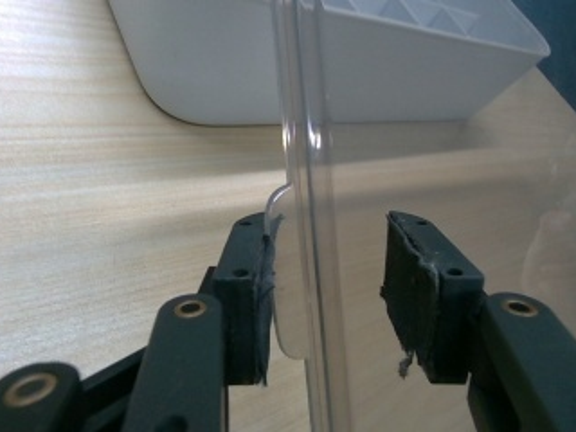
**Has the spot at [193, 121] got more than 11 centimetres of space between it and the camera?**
Yes

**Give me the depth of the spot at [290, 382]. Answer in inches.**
6.0 inches

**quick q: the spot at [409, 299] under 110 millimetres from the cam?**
Yes

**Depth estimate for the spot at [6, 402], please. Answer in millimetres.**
51 millimetres

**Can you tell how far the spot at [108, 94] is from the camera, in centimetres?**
19.0 centimetres

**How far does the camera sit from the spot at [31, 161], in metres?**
0.154 metres

